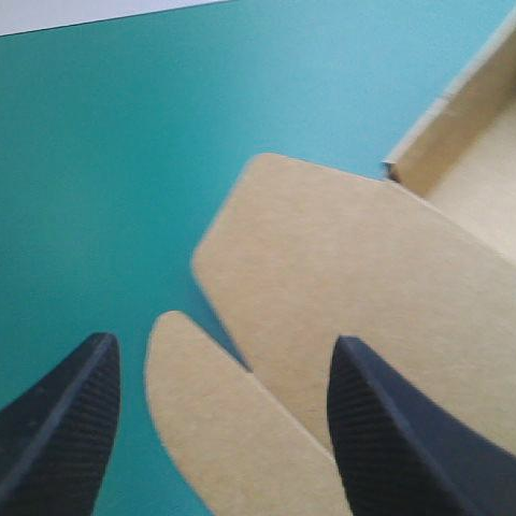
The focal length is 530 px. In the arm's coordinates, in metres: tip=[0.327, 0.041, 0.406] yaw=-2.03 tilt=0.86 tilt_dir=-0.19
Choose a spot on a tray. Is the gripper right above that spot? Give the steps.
Tray: at (500, 171)
Where the gripper would land: (336, 457)
Offset right in the picture ≈ 0.145 m
Offset up in the picture ≈ 0.210 m
Picture right, in the arm's axes = (cos(yaw), sin(yaw)) = (cos(-2.03), sin(-2.03)) = (-0.443, -0.896)
Picture up, in the arm's axes = (-sin(yaw), cos(yaw)) = (0.896, -0.443)
Move = offset right × picture right + offset up × picture up = 0.145 × (-0.443, -0.896) + 0.210 × (0.896, -0.443) = (0.124, -0.223) m
Goal = tip + move = (0.327, 0.041) + (0.124, -0.223) = (0.451, -0.182) m
Length of the move = √(0.124² + (-0.223)²) = 0.255 m
Lined up (within 0.02 m)? 0.255 ≥ 0.02, so no
